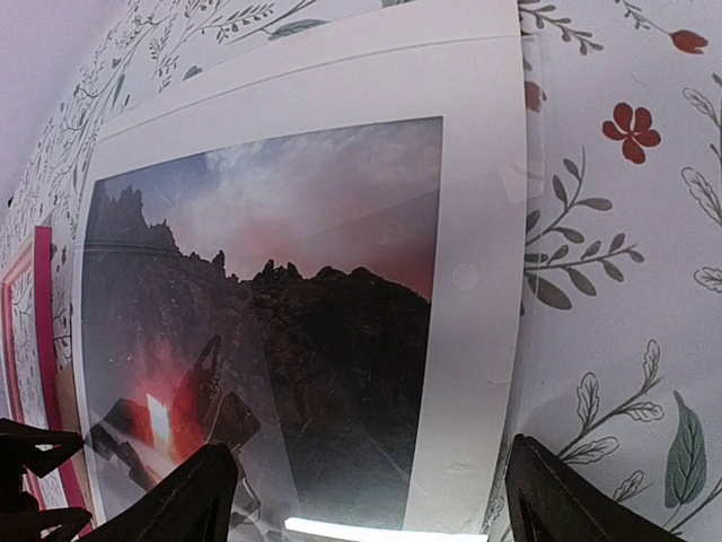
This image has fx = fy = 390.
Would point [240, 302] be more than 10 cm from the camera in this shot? yes
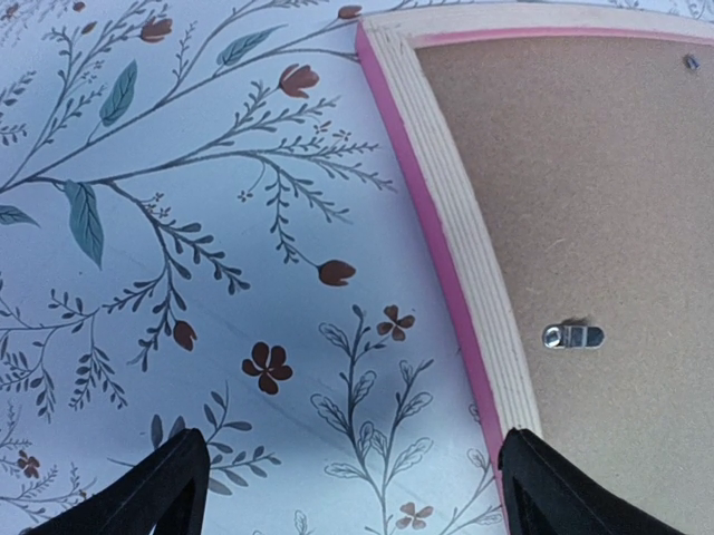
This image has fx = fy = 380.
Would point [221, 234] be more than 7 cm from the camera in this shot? yes
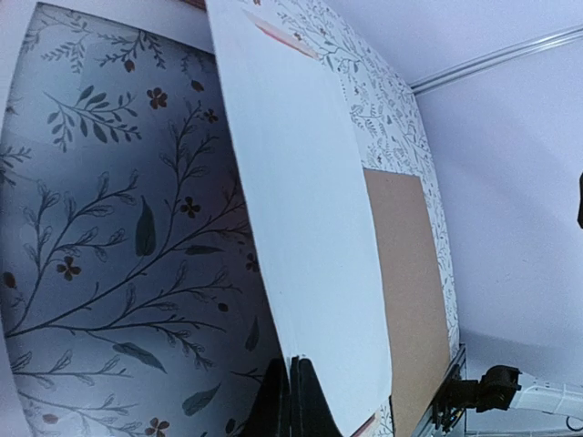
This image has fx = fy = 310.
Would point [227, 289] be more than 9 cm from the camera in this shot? yes
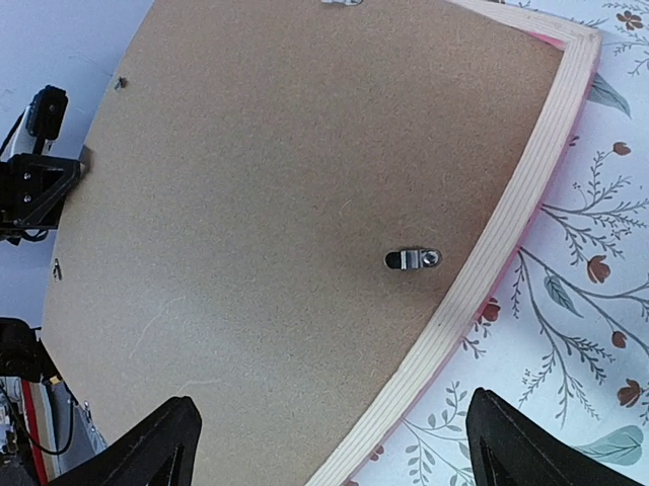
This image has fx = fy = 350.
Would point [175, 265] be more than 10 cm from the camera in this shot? yes
